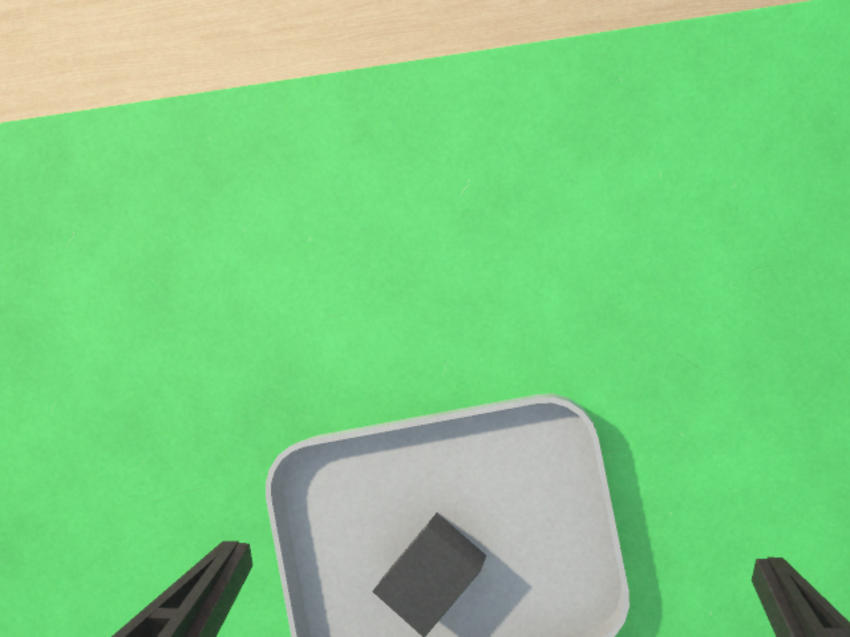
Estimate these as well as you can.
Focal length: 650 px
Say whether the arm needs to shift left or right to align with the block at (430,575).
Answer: Left.
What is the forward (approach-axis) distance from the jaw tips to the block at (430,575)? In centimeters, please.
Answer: About 19.4cm.
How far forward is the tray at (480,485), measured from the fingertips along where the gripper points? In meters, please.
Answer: About 0.232m.
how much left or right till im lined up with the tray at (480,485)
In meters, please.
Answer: 0.018m left.
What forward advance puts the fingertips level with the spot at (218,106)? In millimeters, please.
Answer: About 334mm.
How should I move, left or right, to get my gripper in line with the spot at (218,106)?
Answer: Left.
